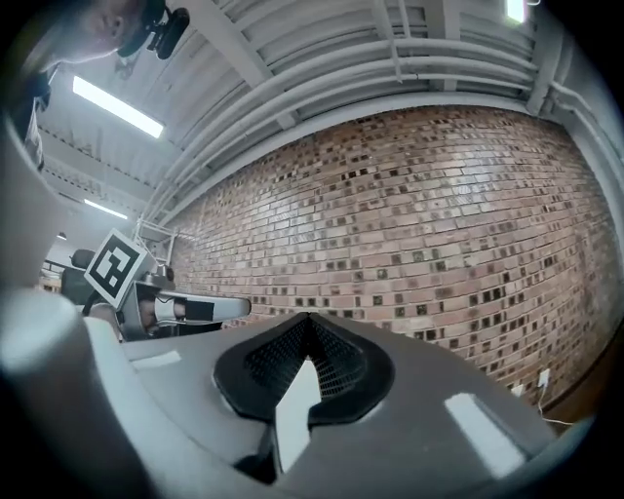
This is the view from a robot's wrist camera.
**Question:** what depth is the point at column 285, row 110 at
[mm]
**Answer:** 1012

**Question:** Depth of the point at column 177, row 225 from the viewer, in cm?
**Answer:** 203.4

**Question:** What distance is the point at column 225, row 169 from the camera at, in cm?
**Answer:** 164.6

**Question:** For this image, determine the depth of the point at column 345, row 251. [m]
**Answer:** 0.742

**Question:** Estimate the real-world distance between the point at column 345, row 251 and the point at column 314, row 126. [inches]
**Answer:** 47.4

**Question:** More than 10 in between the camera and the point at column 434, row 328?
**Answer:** Yes.

